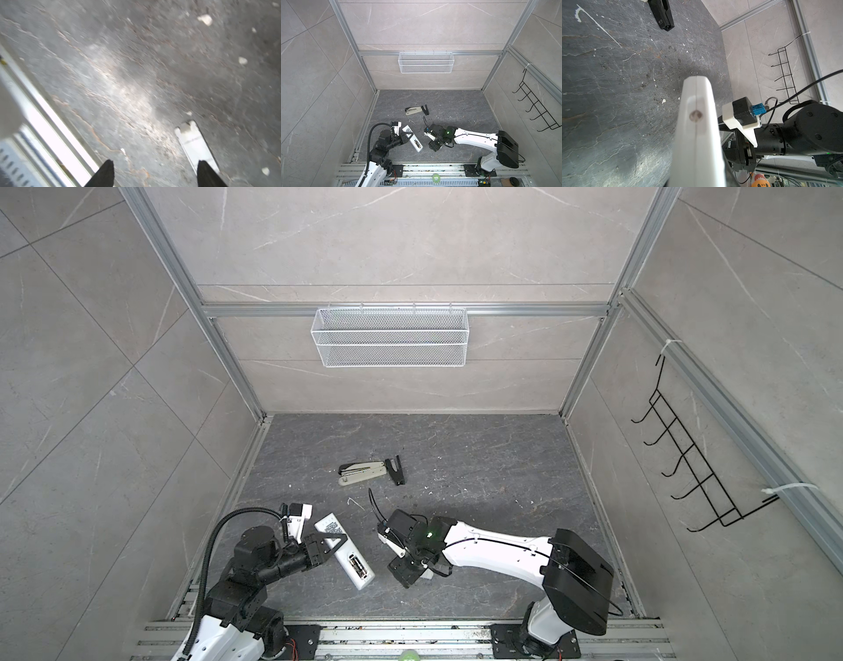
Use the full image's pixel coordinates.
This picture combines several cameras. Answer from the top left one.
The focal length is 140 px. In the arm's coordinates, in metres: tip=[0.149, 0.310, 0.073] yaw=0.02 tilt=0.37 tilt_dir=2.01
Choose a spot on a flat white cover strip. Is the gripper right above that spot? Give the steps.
Flat white cover strip: pixel (194, 145)
Spot straight below the gripper: (163, 126)
Gap right in the picture: about 0.035 m
Gap up in the picture: about -0.020 m
Picture right, in the arm's axes = (cos(yaw), sin(yaw)) = (cos(0.02), sin(0.02)) = (1.000, 0.020)
Picture up, in the arm's axes = (-sin(yaw), cos(yaw)) = (-0.020, 1.000)
Move = gap right * picture right + gap up * picture up = 0.035 * (1.000, 0.020) + (-0.020) * (-0.020, 1.000) = (0.035, -0.019) m
New position = tip + move = (0.149, 0.310) + (0.035, -0.019) = (0.184, 0.291) m
Distance to move = sqrt(0.035^2 + (-0.019)^2) = 0.040 m
Lined up (within 0.02 m)? 0.040 >= 0.02, so no
